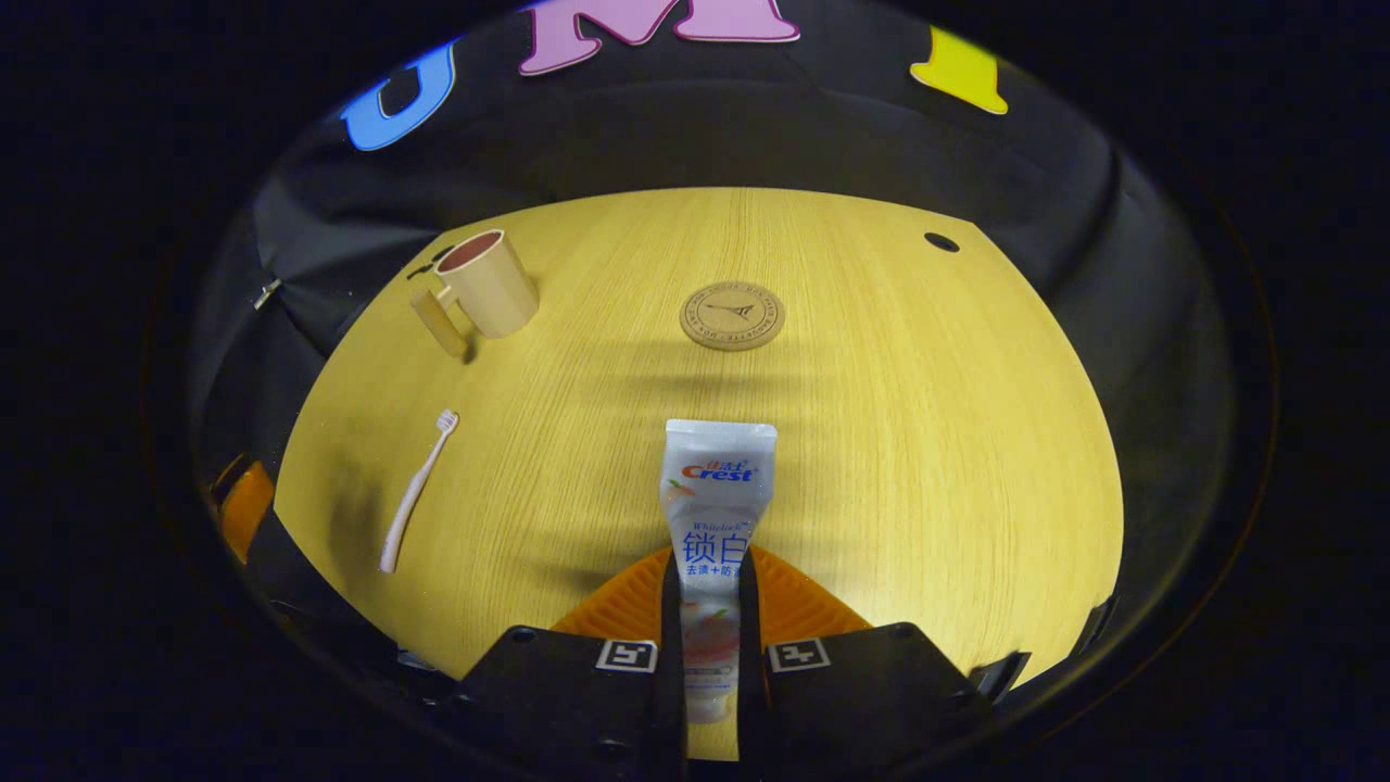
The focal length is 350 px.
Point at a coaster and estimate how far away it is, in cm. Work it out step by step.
Position in the image: (732, 315)
Edges: (680, 316), (784, 316)
Size in the image = 784 - 680 = 104 px
Physical size ~ 9.4 cm
Distance from the camera = focal length * physical size / size in the image = 350 * 9.4 / 104 = 31.6 cm
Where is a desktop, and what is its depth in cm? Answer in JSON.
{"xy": [923, 455], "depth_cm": 21.0}
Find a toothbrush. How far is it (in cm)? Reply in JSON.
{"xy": [414, 493], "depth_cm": 21.7}
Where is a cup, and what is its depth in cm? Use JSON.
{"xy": [490, 285], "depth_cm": 26.9}
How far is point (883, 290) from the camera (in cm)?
31.0
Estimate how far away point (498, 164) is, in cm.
40.2
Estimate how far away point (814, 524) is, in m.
0.196
